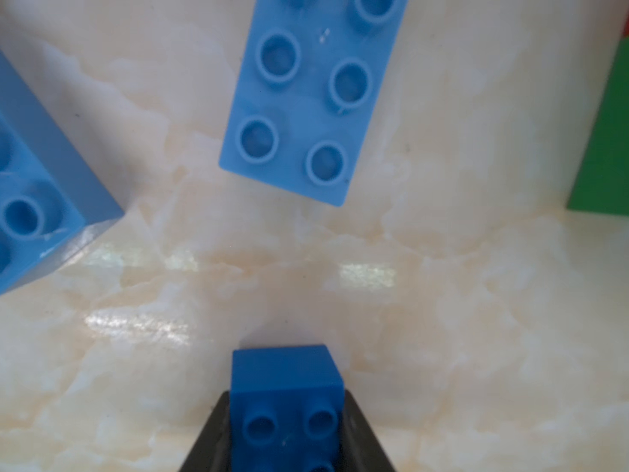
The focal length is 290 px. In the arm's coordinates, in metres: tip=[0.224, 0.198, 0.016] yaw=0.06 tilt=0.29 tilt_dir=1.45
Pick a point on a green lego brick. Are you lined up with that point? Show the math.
Green lego brick: at (616, 190)
Where the gripper would land: (287, 413)
Offset right in the image ≈ 0.093 m
Offset up in the image ≈ 0.069 m
Image right, in the arm's axes = (cos(yaw), sin(yaw)) = (cos(0.06), sin(0.06)) = (0.998, 0.060)
Image up, in the arm's axes = (-sin(yaw), cos(yaw)) = (-0.060, 0.998)
Move = offset right × image right + offset up × image up = 0.093 × (0.998, 0.060) + 0.069 × (-0.060, 0.998) = (0.089, 0.074) m
New position = tip + move = (0.224, 0.198) + (0.089, 0.074) = (0.313, 0.272) m
Length of the move = √(0.089² + 0.074²) = 0.116 m
Lined up (within 0.02 m)? 0.116 ≥ 0.02, so no
